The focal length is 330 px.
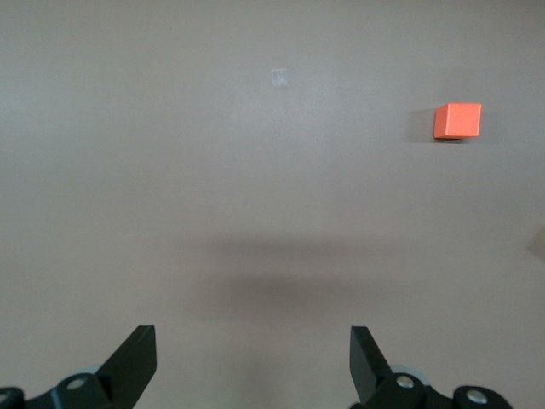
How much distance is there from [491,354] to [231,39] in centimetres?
71.9

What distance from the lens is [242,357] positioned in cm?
62.8

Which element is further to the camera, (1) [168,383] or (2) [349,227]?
(1) [168,383]

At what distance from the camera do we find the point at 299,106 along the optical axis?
55.9 cm

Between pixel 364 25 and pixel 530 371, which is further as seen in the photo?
pixel 530 371

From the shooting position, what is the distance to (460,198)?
0.56m

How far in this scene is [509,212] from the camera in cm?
55.6

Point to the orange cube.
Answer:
(457, 121)

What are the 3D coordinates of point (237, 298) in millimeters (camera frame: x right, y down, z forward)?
(-71, 168, 613)

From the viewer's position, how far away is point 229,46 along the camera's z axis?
555 millimetres

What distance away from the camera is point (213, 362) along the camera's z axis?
2.079ft

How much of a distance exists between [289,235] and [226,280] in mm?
146

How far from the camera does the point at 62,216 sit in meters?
0.62

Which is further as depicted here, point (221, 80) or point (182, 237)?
point (182, 237)

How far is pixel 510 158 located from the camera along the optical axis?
1.785 feet

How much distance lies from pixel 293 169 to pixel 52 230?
0.47 metres

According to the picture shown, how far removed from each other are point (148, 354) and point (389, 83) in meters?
0.54

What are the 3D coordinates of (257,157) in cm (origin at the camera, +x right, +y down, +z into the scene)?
(-3.1, -8.9, 57.6)
